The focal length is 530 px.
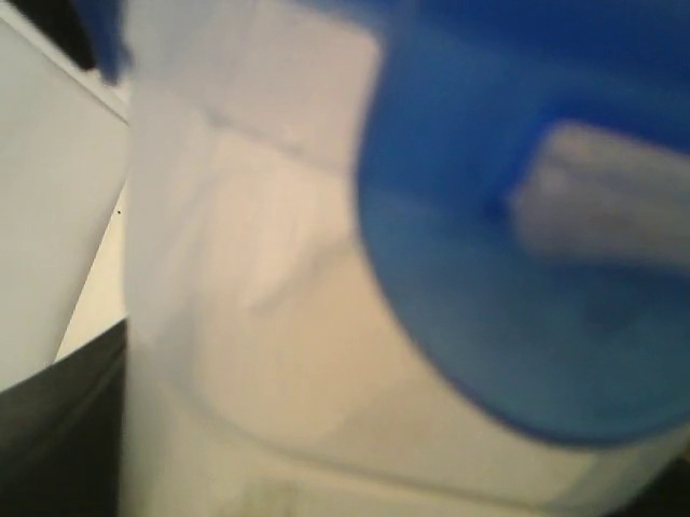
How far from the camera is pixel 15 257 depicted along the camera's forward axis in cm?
48.2

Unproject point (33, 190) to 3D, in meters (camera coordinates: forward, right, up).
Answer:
(0.533, -0.307, 0.044)

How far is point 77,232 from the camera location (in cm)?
54.7

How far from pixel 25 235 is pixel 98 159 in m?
0.15

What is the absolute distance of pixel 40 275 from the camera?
1.616ft

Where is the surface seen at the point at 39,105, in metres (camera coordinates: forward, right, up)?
(0.594, -0.336, 0.144)

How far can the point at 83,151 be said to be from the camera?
2.000 ft

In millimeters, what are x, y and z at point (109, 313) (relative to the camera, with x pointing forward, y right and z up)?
(412, -180, -61)

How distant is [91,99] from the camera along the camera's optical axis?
2.178ft

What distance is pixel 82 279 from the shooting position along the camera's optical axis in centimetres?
52.5

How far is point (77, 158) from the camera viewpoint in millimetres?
597

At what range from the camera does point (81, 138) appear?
0.62 metres

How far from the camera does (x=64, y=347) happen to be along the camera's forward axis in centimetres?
44.2
